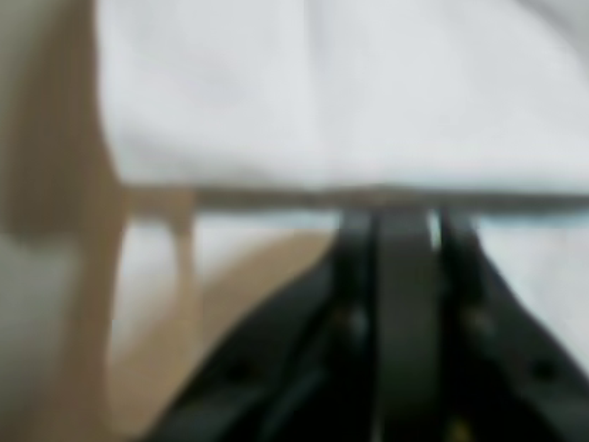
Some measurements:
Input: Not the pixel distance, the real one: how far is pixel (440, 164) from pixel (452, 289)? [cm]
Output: 4.1 centimetres
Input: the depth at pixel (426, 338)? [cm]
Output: 9.4 centimetres
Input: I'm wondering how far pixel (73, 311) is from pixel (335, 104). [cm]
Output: 7.1 centimetres
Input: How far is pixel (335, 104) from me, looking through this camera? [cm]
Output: 14.2 centimetres
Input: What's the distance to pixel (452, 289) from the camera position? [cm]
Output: 10.1 centimetres
